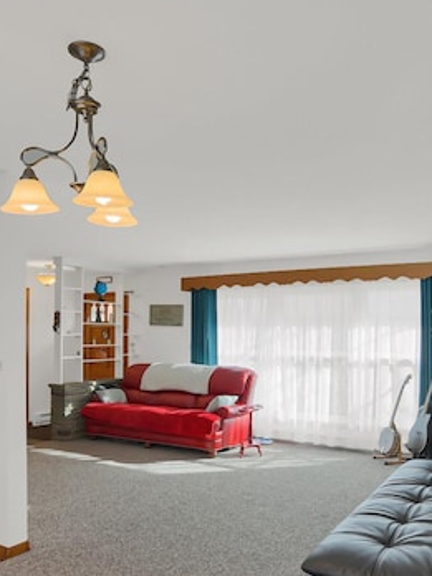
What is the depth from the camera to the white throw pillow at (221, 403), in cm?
636.3
